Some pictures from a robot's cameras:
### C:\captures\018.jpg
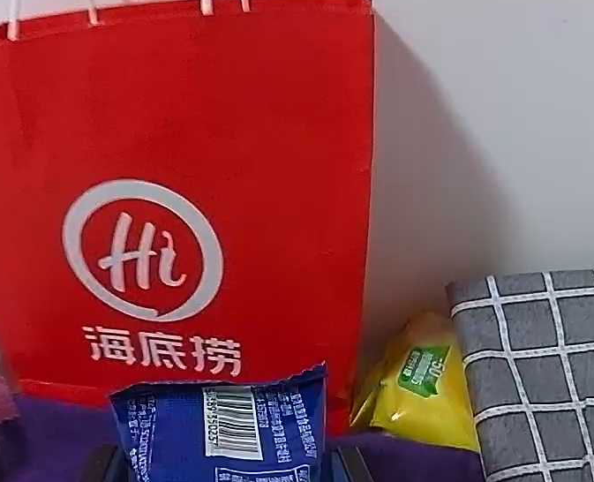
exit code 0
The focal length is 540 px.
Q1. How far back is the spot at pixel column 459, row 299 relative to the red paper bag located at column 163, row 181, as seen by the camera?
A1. About 112 millimetres

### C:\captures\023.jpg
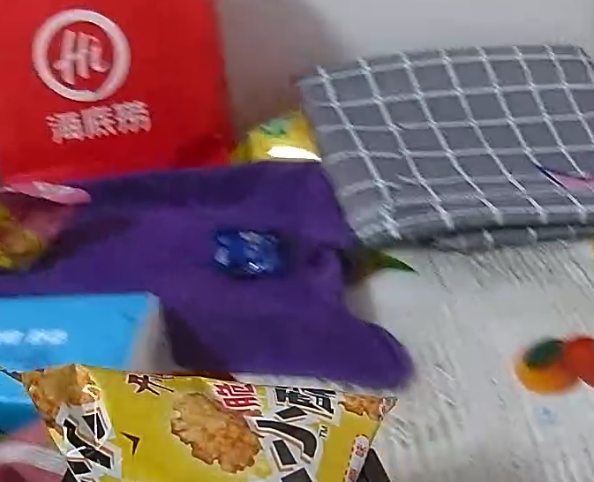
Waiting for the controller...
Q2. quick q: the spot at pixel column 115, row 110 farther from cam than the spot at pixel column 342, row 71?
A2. No

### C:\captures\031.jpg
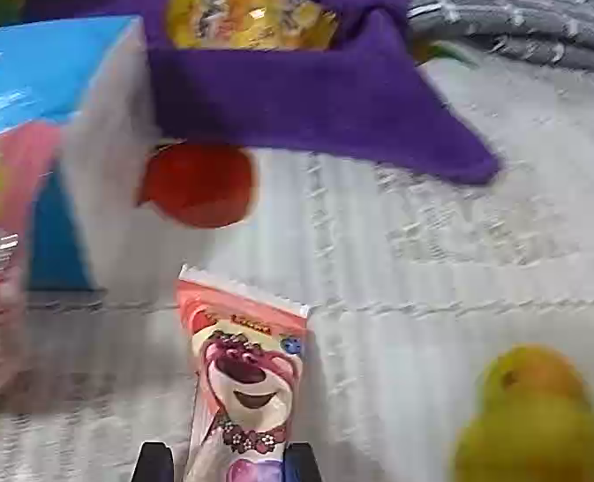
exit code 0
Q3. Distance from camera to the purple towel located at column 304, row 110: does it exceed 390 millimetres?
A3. No

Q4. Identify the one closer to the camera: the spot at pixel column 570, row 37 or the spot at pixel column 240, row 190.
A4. The spot at pixel column 240, row 190

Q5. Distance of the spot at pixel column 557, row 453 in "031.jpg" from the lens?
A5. About 129 millimetres

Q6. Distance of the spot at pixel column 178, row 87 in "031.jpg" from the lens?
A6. About 205 millimetres

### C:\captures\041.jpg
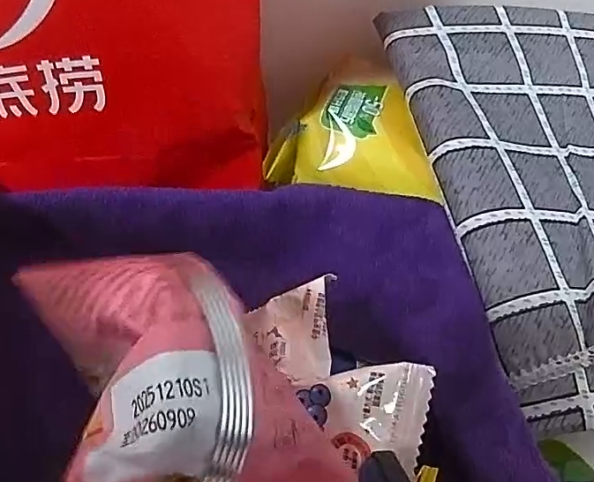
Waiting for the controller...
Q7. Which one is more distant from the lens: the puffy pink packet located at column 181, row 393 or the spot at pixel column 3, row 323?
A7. The spot at pixel column 3, row 323

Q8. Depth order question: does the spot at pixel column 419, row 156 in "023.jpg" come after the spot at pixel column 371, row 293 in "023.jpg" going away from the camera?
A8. Yes

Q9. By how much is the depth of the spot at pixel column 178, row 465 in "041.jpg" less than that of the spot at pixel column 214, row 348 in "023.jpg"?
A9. 212 millimetres

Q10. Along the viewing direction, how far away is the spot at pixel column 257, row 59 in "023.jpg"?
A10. About 550 millimetres

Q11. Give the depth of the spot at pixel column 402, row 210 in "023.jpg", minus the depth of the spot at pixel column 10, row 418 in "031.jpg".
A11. 276 millimetres

